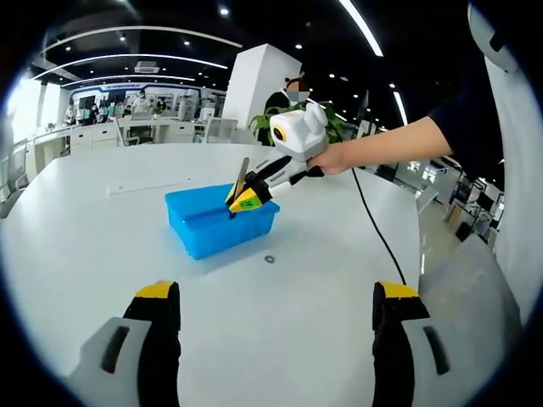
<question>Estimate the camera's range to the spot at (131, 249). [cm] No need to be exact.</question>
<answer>Its depth is about 19 centimetres.</answer>
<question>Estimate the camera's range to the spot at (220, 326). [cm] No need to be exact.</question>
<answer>Its depth is about 15 centimetres.</answer>
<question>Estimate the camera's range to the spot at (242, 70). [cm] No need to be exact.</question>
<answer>Its depth is about 280 centimetres.</answer>
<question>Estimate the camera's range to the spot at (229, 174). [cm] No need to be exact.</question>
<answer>Its depth is about 57 centimetres.</answer>
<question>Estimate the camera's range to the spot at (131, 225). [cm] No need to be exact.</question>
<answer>Its depth is about 23 centimetres.</answer>
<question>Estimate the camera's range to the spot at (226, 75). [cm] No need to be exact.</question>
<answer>Its depth is about 428 centimetres.</answer>
